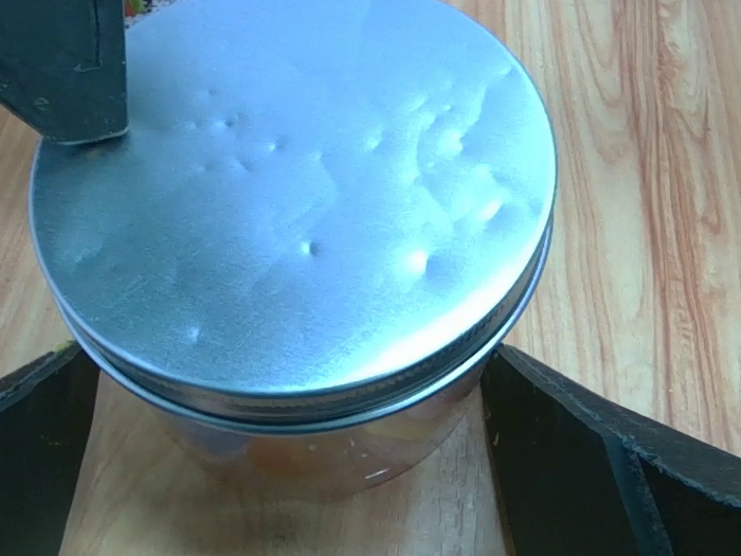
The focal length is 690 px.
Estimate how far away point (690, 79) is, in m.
0.19
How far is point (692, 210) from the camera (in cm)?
17.1
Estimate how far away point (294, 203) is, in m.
0.10
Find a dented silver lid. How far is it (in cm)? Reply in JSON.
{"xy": [304, 177], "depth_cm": 10.0}
